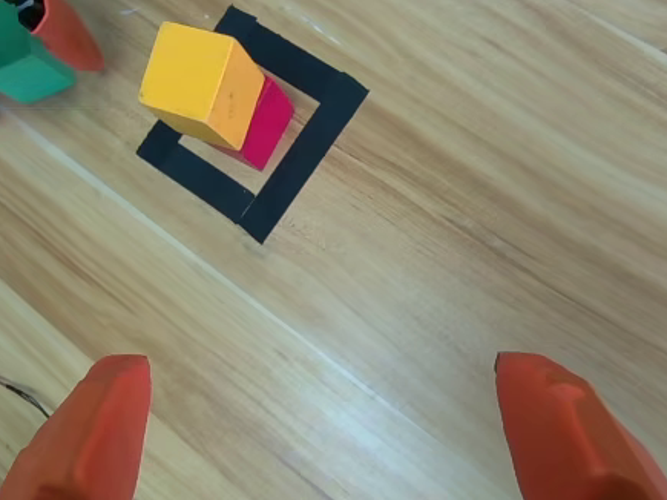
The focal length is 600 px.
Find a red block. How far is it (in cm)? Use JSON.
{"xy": [275, 109], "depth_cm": 31.5}
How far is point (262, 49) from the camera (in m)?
0.344
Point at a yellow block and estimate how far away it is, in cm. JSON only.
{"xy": [203, 83], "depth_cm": 26.5}
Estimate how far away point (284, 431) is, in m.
0.335
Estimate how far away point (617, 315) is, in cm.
29.0
